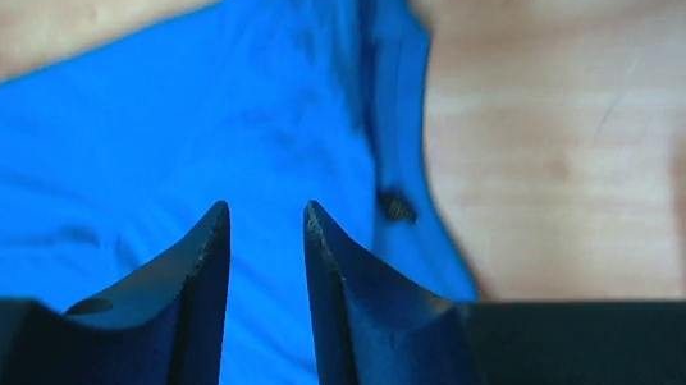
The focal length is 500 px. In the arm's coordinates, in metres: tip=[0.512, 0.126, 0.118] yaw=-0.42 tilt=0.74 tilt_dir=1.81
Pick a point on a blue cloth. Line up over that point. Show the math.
Blue cloth: pixel (271, 99)
Spot straight below the gripper: (366, 137)
Offset right in the picture ≈ -0.050 m
Offset up in the picture ≈ 0.013 m
Picture right, in the arm's axes = (cos(yaw), sin(yaw)) = (cos(-0.42), sin(-0.42)) = (0.913, -0.408)
Picture up, in the arm's axes = (-sin(yaw), cos(yaw)) = (0.408, 0.913)
Move = offset right × picture right + offset up × picture up = -0.050 × (0.913, -0.408) + 0.013 × (0.408, 0.913) = (-0.040, 0.032) m
Target = tip + move = (0.512, 0.126) + (-0.040, 0.032) = (0.472, 0.158) m
Length of the move = √((-0.040)² + 0.032²) = 0.051 m
Lined up before moving (within 0.02 m)? 0.051 ≥ 0.02, so no
